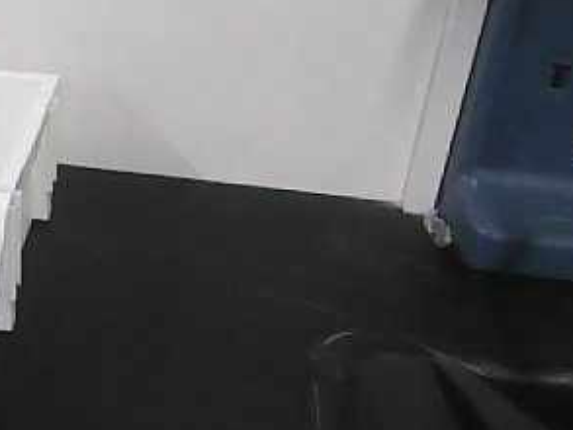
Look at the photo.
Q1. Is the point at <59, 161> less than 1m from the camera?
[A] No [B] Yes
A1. B

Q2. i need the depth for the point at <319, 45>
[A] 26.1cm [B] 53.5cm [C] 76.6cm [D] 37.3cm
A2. C

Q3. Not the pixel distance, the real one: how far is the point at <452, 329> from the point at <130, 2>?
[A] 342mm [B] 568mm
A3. A

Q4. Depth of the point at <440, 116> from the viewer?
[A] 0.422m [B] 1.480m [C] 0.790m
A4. C

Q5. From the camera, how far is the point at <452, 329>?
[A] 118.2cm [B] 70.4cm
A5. B

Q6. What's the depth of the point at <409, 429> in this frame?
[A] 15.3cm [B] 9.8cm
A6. B

